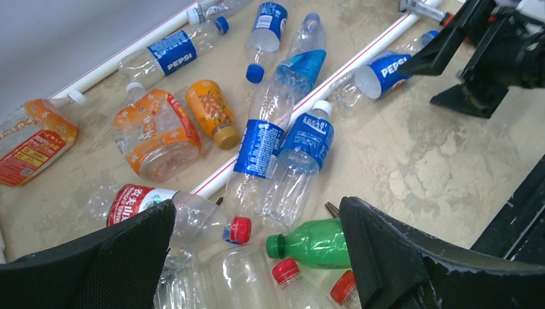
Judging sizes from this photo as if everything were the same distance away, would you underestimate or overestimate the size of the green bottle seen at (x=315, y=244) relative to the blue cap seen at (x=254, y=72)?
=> overestimate
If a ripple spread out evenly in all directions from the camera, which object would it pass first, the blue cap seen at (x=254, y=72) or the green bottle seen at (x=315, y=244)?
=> the green bottle
